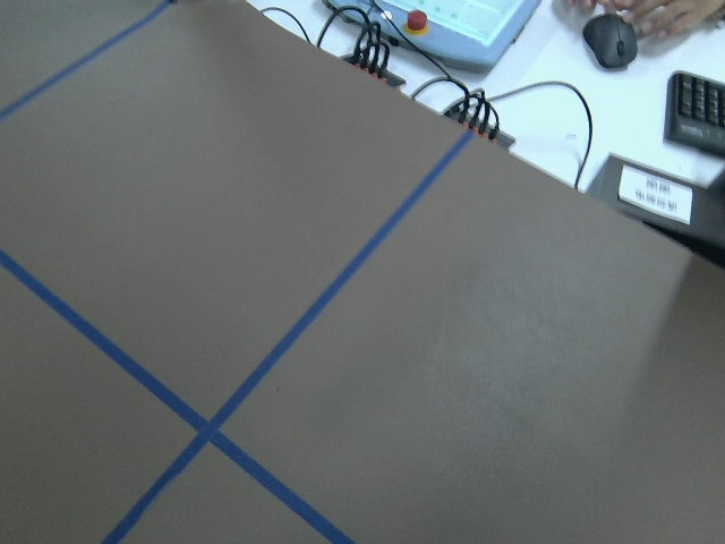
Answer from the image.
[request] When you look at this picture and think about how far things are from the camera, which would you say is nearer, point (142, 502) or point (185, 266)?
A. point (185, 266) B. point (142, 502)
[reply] B
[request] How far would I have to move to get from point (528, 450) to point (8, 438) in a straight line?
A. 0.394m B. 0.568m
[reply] A
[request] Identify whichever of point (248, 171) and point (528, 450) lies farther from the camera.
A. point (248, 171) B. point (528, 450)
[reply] A
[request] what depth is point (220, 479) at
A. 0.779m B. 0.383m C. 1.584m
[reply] B
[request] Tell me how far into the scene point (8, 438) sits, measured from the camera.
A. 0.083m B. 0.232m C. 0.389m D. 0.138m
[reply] C
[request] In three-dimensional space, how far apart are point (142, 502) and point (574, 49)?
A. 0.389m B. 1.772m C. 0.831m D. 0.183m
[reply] C
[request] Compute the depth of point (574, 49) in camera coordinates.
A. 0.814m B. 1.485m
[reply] A
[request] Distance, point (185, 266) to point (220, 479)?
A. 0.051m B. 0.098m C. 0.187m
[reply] C
